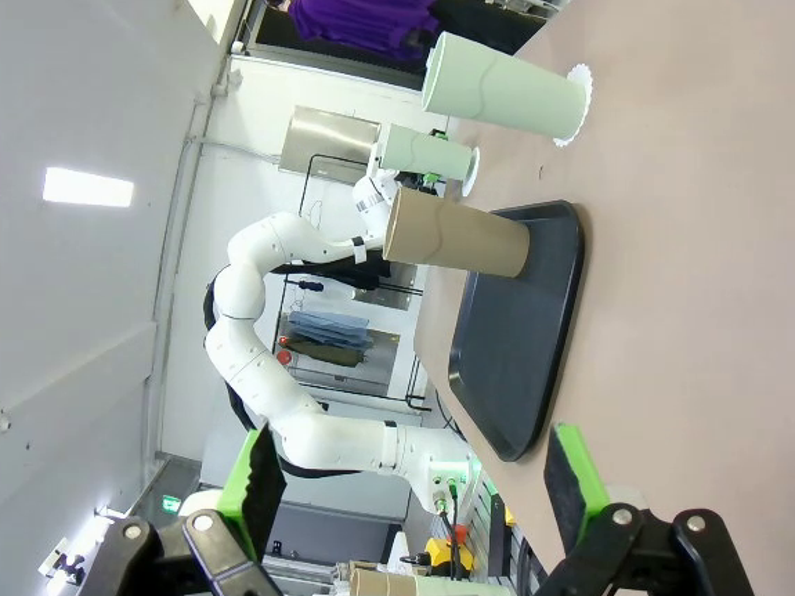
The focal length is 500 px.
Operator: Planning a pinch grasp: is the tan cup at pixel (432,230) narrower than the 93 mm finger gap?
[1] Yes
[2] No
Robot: [1]
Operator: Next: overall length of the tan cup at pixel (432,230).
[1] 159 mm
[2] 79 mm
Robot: [1]
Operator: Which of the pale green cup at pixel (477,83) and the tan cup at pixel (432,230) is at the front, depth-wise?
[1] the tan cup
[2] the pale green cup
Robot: [2]
